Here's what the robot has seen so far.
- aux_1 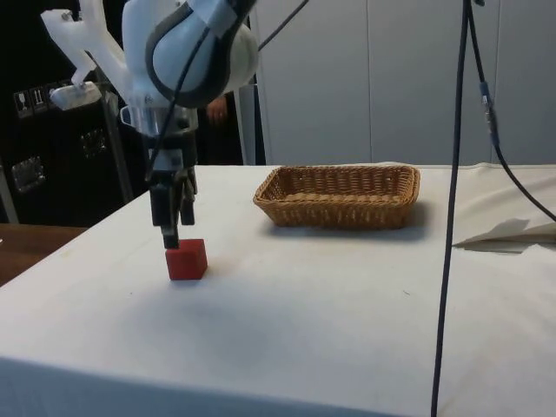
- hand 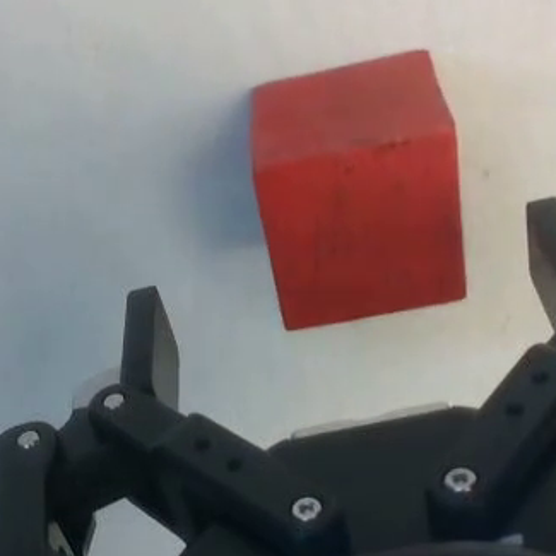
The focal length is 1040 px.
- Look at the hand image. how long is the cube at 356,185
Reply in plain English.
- About 6.7cm.
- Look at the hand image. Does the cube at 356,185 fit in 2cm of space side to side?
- no
